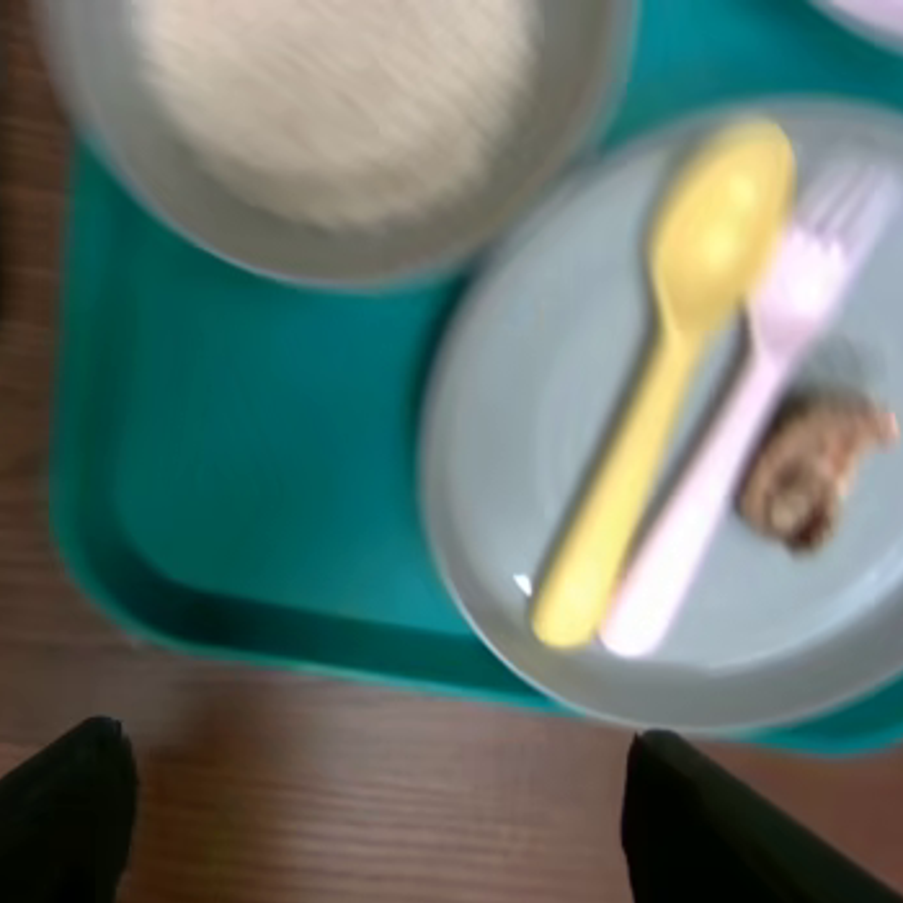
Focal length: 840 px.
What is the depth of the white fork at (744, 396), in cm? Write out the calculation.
Actual size ≈ 15.8 cm
Opposite edges: (609, 647), (870, 164)
Size in pixels = √((870 - 609)² + (647 - 164)²) = 549 px
Depth = focal length × actual size / size in pixels = 840 × 15.8 / 549 = 24.2 cm
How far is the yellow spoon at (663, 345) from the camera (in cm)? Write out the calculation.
Actual size ≈ 15.6 cm
Opposite edges: (534, 627), (767, 121)
Size in pixels = √((767 - 534)² + (627 - 121)²) = 557 px
Depth = focal length × actual size / size in pixels = 840 × 15.6 / 557 = 23.5 cm
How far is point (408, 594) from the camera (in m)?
0.271
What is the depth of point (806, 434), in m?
0.235
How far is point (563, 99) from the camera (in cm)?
19.3
